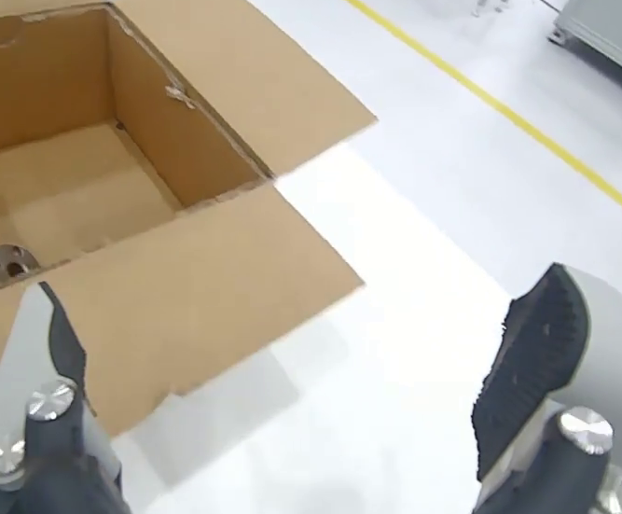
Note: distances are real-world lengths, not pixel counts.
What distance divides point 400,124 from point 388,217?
142.3cm

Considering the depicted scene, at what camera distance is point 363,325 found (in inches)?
20.02

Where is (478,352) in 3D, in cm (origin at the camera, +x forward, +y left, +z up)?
(52.6, -19.0, -11.2)

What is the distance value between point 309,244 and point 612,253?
188.2 cm

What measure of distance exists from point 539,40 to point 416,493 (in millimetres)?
3427

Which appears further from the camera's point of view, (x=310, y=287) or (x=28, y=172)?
(x=28, y=172)

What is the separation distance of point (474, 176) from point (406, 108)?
448 mm

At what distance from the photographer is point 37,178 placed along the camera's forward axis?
0.501m

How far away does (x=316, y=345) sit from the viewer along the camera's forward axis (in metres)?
0.481

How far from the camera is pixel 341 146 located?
2.233 feet

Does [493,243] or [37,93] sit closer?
[37,93]

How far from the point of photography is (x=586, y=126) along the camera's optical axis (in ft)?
7.985

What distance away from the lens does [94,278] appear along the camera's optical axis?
0.286 metres

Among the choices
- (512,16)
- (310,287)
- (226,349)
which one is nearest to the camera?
(226,349)

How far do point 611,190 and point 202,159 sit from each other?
2.234 meters

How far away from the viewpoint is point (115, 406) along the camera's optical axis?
0.786 feet

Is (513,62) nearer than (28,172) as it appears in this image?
No

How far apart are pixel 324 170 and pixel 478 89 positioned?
2.034m

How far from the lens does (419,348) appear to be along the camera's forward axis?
510 millimetres

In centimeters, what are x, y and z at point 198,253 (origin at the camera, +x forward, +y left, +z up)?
(31.6, 8.4, 0.2)

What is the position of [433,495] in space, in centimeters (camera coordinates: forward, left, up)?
(42.0, -11.2, -22.7)

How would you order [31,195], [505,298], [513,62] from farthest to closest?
1. [513,62]
2. [505,298]
3. [31,195]

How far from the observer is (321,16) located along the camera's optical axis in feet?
7.677
